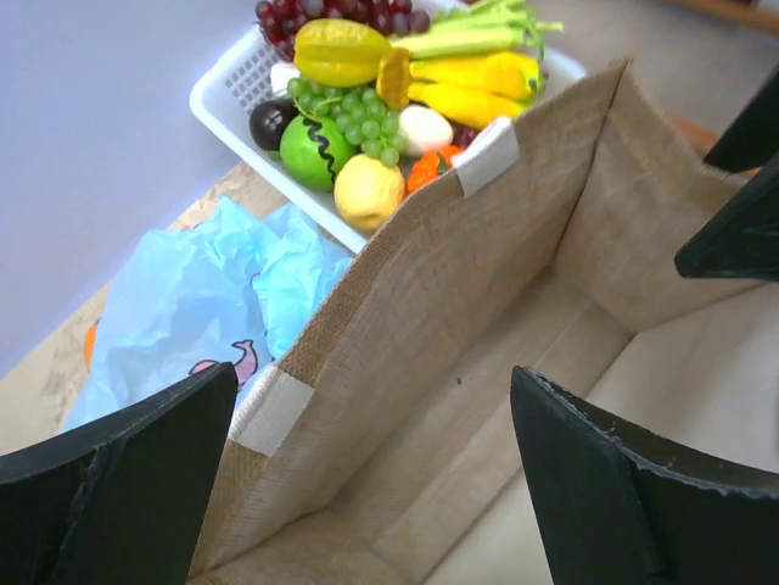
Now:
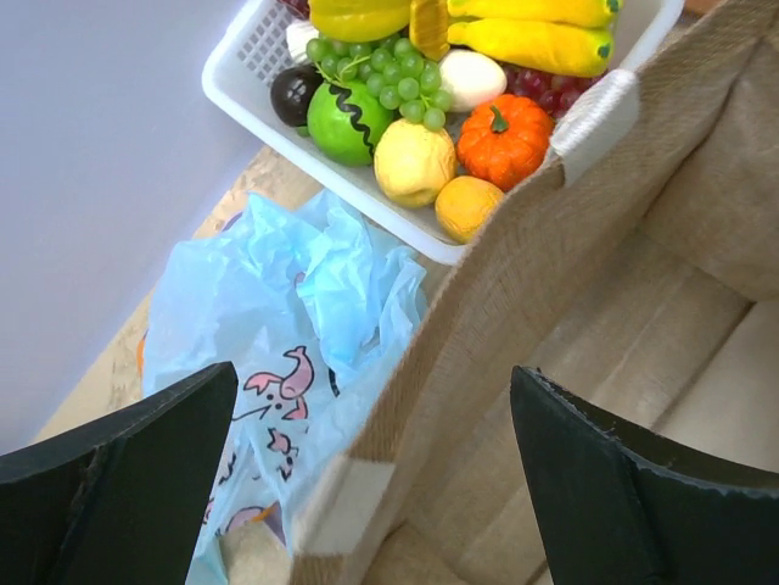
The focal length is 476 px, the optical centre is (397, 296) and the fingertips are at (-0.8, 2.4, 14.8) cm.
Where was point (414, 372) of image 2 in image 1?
[336, 314]
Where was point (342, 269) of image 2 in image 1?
[295, 270]
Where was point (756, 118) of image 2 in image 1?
[610, 171]
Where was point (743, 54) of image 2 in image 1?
[594, 124]
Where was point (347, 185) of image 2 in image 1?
[309, 202]
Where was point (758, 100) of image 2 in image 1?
[610, 159]
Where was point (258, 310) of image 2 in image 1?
[215, 299]
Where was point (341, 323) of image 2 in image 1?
[288, 318]
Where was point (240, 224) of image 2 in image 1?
[208, 224]
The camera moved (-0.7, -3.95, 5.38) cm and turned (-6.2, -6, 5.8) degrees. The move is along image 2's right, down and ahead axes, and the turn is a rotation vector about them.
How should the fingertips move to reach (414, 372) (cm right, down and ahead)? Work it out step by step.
In image 1: (336, 314)
Lens distortion: small
Corrected for the turn = (336, 314) rotated by (6.2, 6, -5.8) degrees = (386, 266)
Shift in y = 266 − 372 = -106 px
Pixels from centre = 266 − 296 = -30 px
Depth = (focal length × move down − pixels from centre × move ahead) / shift = (476 × (-3.95) − (-30) × 5.38) / (-106) = (-1880.2 − (-161.4)) / (-106) = -1718.8 / (-106) = 16.2 cm
Right of the camera = (x − centre x) × depth / focal length = (414 − 397) × 16.2 / 476 = 0.6 cm
Down from the camera = (y − centre y) × depth / focal length = (372 − 296) × 16.2 / 476 = 2.6 cm
From the fingertips = (right, down, depth) − fingertips = (0.6, 2.6, 16.2) − (-0.8, 2.4, 14.8) = (1.4, 0.2, 1.4) cm
Between the fingers? maybe
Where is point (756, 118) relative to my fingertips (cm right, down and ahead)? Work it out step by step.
In image 1: (610, 171)
Lens distortion: small
Corrected for the turn = (610, 171) rotated by (6.2, 6, -5.8) degrees = (665, 80)
Shift in x = 665 − 756 = -91 px
Pixels from centre = 665 − 397 = 268 px
Depth = (focal length × move right − pixels from centre × move ahead) / shift = (476 × (-0.7) − 268 × 5.38) / (-91) = (-333.2 − 1441.84) / (-91) = -1775.04 / (-91) = 19.5 cm
Right of the camera ≈ 14.9 cm
Down from the camera ≈ -7.4 cm
From the fingertips = (right, down, depth) − fingertips = (14.9, -7.4, 19.5) − (-0.8, 2.4, 14.8) = (15.7, -9.8, 4.7) cm
Between the fingers? no
